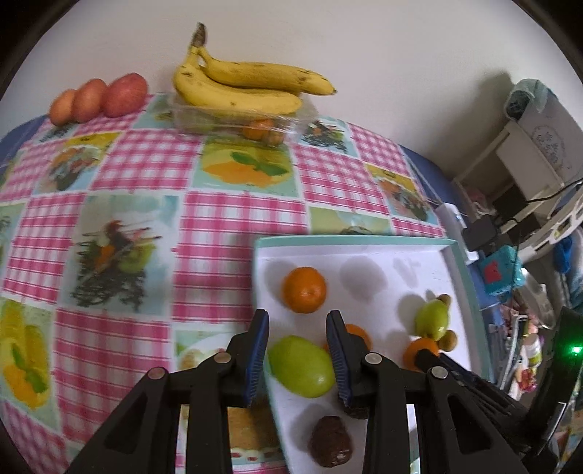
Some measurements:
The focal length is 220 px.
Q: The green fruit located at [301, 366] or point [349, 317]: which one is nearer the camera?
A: the green fruit located at [301, 366]
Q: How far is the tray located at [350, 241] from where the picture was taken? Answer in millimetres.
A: 212 millimetres
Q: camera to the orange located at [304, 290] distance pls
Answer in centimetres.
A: 16.6 centimetres
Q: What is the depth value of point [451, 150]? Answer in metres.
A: 0.449 metres
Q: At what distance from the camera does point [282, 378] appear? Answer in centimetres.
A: 13.4 centimetres
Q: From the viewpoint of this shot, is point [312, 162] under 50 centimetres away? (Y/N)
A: Y
